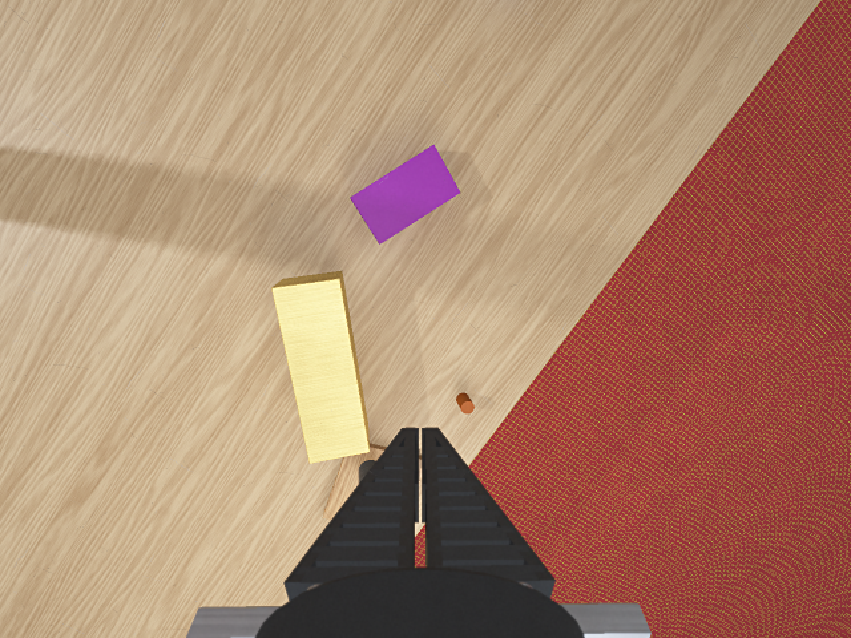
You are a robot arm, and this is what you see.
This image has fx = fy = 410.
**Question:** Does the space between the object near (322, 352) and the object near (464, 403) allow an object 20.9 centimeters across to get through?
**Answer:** No.

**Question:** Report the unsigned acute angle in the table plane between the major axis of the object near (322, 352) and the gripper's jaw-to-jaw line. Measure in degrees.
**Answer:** 83

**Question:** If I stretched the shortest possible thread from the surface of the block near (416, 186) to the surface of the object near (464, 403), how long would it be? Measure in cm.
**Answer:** 20.6

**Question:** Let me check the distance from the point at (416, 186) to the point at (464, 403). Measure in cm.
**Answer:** 24.7

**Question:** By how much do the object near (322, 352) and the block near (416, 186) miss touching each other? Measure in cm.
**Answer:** 5.0

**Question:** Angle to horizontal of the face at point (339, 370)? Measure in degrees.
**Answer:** 0

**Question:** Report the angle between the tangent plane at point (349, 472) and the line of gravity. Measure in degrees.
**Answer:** 89

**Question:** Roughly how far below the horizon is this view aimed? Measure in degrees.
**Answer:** 74

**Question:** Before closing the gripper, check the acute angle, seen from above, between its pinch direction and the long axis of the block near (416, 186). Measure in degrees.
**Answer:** 32

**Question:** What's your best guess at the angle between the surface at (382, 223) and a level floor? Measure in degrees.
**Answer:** 0

